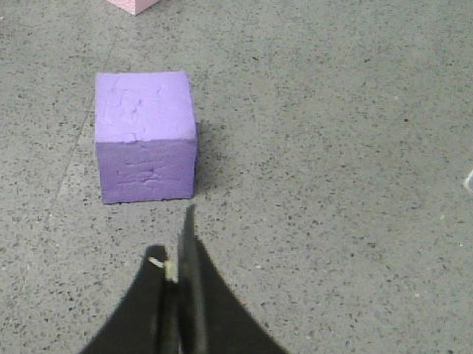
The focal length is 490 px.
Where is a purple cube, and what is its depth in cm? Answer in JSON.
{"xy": [145, 116], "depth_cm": 28.5}
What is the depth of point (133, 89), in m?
0.30
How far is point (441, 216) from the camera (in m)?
0.31
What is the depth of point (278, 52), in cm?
42.3
